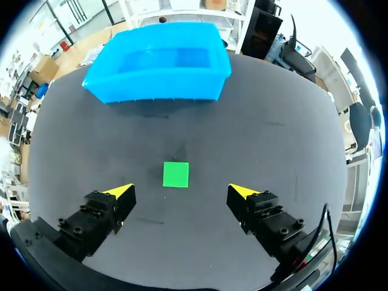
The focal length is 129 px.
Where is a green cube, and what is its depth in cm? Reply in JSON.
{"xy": [176, 173], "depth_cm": 14.3}
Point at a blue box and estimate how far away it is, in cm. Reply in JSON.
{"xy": [158, 60], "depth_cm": 22.4}
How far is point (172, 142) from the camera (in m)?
0.181
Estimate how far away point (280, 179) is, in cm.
16.0
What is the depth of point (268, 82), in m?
0.211
